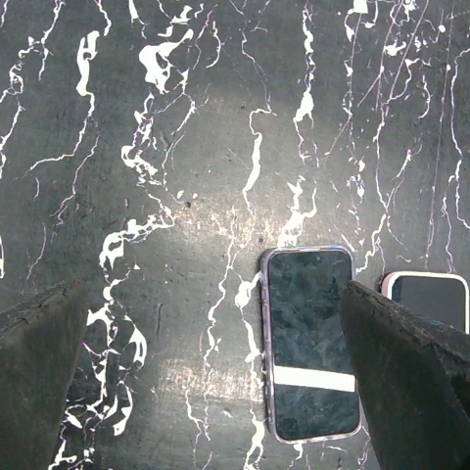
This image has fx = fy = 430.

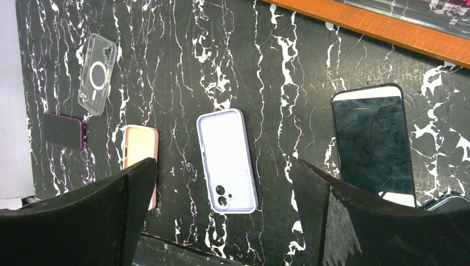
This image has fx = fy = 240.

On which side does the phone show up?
right

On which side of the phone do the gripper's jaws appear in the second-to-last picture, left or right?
left

